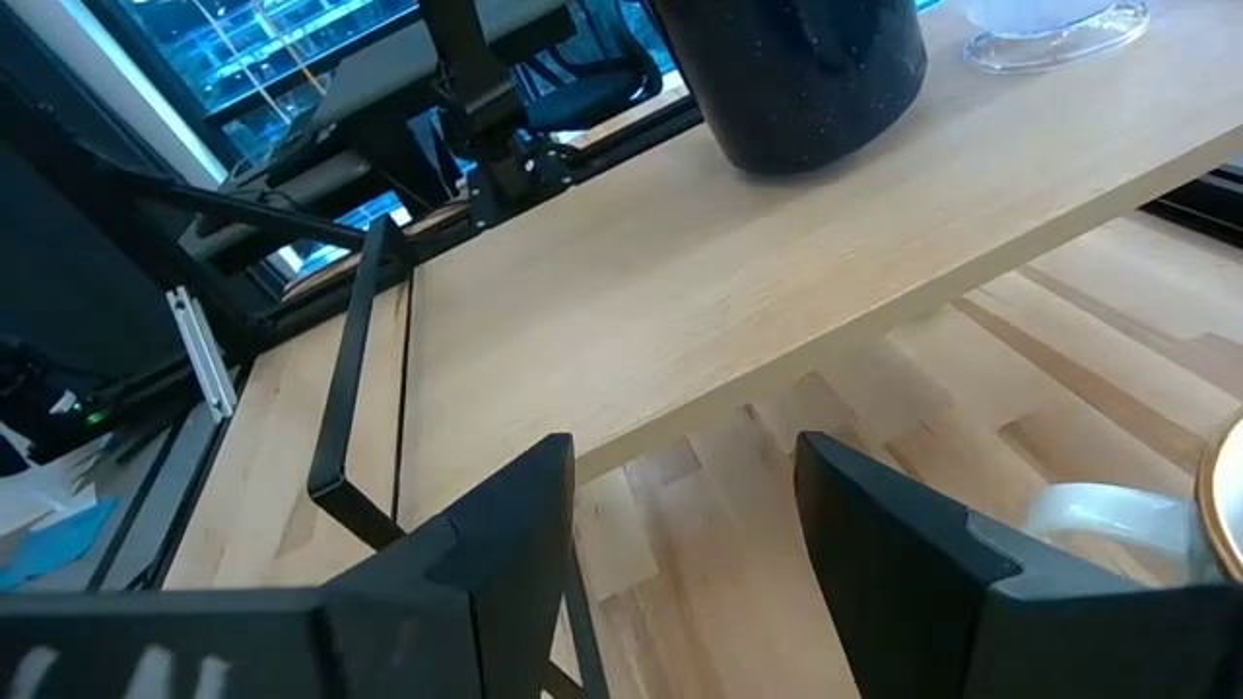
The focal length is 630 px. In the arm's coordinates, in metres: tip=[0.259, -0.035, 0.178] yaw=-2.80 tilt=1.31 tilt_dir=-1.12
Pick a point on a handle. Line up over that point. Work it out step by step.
Handle: pixel (1141, 517)
Where the gripper would land: below the picture
Error right in the picture ≈ 0.093 m
Error up in the picture ≈ 0.026 m
Picture right, in the arm's axes = (cos(yaw), sin(yaw)) = (cos(-2.80), sin(-2.80)) = (-0.942, -0.335)
Picture up, in the arm's axes = (-sin(yaw), cos(yaw)) = (0.335, -0.942)
Move = error right × picture right + error up × picture up = 0.093 × (-0.942, -0.335) + 0.026 × (0.335, -0.942) = (-0.079, -0.056) m
New position = tip + move = (0.259, -0.035) + (-0.079, -0.056) = (0.180, -0.091) m
Length of the move = √((-0.079)² + (-0.056)²) = 0.097 m
Lined up before the move (within 0.02 m)? 0.097 ≥ 0.02, so no
